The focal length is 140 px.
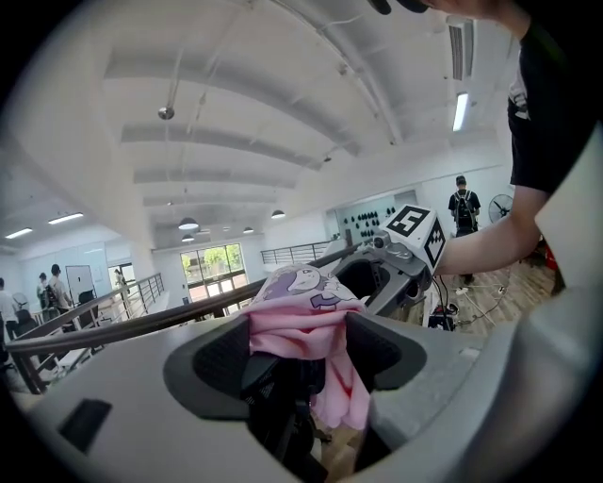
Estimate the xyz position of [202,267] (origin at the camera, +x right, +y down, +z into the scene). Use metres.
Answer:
(-5.014, 1.276, 6.397)

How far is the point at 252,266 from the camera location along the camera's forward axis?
7.20 m

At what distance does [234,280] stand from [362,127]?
8.15 meters

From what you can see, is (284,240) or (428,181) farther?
(284,240)

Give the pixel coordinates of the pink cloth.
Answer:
[297, 312]

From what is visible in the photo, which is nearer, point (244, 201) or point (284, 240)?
point (244, 201)

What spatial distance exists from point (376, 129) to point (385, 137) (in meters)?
0.33

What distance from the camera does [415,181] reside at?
131.35 inches

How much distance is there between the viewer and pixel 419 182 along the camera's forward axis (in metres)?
3.32

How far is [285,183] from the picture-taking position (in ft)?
17.82

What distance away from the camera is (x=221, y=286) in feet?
22.23

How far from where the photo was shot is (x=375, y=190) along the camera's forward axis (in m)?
4.14

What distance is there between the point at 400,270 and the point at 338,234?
5.92 m

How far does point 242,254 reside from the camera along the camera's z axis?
6.94 metres

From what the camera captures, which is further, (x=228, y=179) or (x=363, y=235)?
(x=363, y=235)

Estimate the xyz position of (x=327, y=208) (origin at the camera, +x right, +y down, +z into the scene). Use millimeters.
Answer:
(1040, -1293, 5357)

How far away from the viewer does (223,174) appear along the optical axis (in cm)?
400.8

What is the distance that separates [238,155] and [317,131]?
2120 millimetres
